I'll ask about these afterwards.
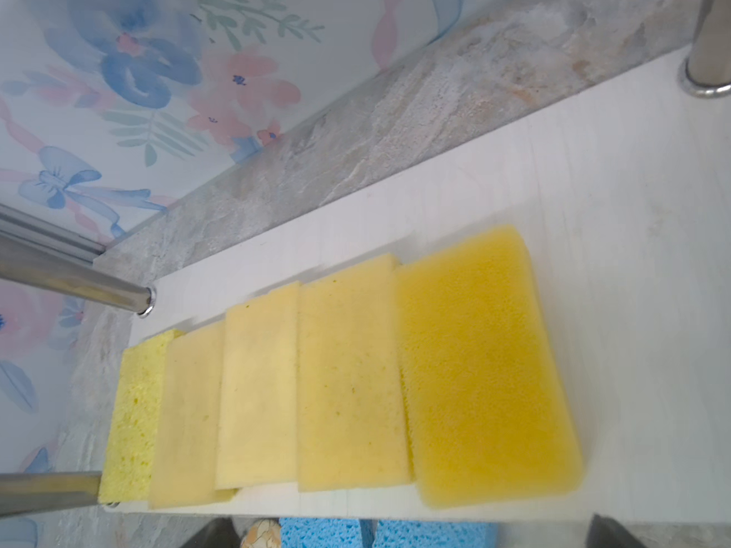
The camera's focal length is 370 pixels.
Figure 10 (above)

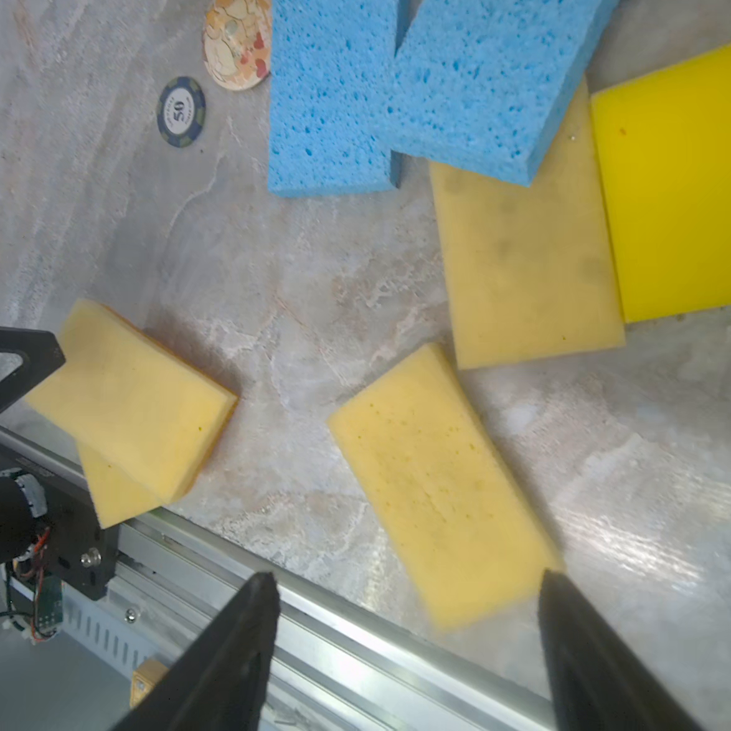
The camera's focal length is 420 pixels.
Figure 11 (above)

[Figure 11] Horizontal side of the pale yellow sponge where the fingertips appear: left
